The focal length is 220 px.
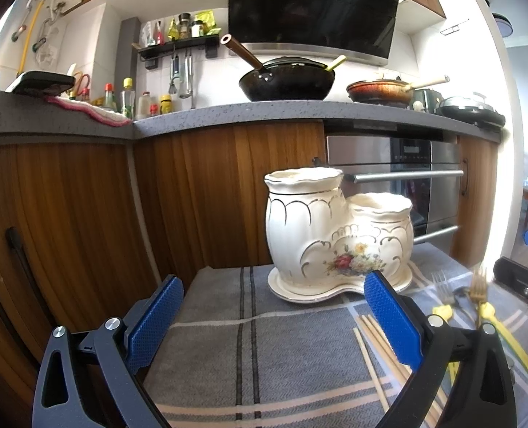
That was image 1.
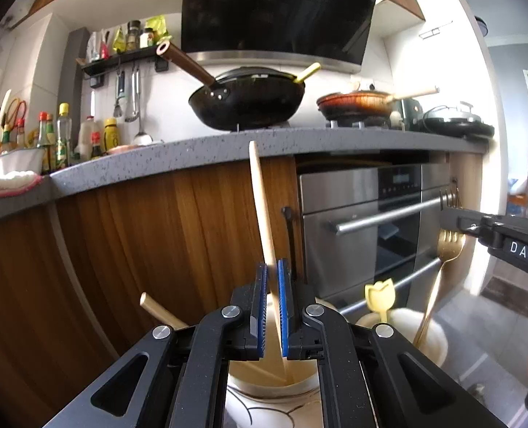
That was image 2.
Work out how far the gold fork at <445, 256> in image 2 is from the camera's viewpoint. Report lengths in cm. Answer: 14 centimetres.
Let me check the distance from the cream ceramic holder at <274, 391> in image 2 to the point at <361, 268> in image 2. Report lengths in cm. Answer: 48 centimetres.
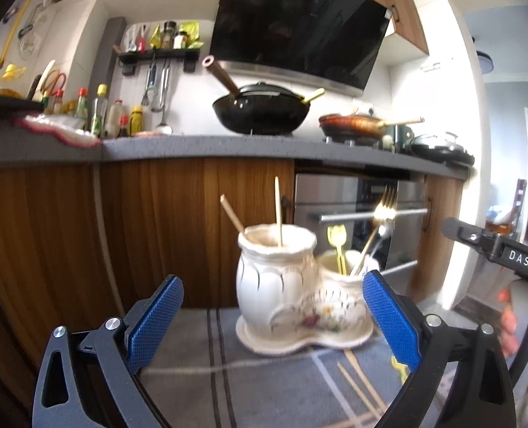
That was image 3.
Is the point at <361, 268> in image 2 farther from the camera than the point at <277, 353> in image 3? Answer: Yep.
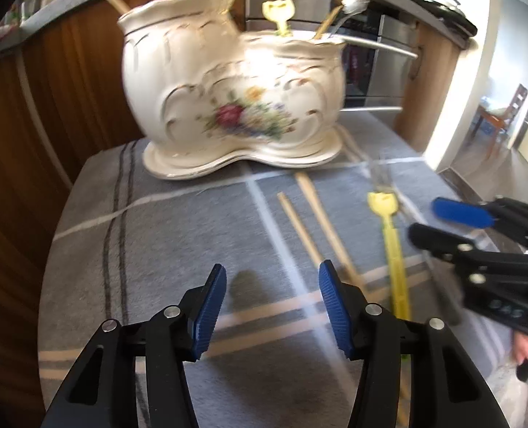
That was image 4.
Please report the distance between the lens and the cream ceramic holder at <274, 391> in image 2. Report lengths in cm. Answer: 8 centimetres.
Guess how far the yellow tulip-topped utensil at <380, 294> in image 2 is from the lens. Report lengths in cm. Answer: 15 centimetres.
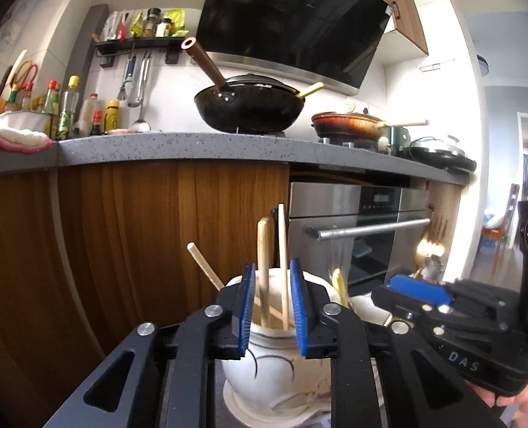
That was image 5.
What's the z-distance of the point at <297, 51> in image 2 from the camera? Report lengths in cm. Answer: 81 centimetres.
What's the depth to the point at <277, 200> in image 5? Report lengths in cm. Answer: 45 centimetres.
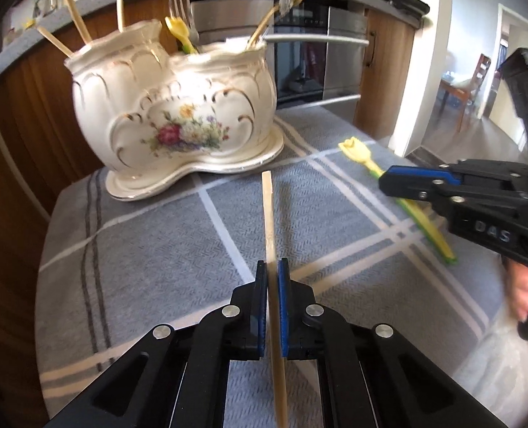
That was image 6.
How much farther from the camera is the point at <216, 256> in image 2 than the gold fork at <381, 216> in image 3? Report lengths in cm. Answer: 11 centimetres.
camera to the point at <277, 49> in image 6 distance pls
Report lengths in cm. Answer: 45 centimetres.
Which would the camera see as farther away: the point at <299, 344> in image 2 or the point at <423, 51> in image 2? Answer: The point at <423, 51> in image 2.
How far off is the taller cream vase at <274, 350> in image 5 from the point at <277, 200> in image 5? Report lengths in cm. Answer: 35 centimetres.
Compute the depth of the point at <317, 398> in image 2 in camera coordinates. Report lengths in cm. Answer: 9 centimetres.
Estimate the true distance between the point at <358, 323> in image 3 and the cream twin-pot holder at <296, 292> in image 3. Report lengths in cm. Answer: 9 centimetres.
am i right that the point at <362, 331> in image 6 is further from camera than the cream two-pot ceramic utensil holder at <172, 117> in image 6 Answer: Nope.
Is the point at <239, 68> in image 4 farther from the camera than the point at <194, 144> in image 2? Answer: Nope.
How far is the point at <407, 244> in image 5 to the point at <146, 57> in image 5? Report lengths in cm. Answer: 126 centimetres.
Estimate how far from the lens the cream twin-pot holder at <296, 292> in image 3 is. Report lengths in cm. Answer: 21 centimetres.
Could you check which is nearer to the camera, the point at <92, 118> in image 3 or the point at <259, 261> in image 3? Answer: The point at <259, 261> in image 3.
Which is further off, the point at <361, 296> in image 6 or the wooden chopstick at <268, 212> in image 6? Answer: The wooden chopstick at <268, 212> in image 6.
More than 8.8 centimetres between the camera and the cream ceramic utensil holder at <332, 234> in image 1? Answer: Yep.
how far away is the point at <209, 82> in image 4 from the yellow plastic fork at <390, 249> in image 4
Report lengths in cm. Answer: 17 centimetres.
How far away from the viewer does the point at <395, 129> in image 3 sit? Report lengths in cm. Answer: 109 centimetres.
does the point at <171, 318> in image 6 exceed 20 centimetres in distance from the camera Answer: Nope.
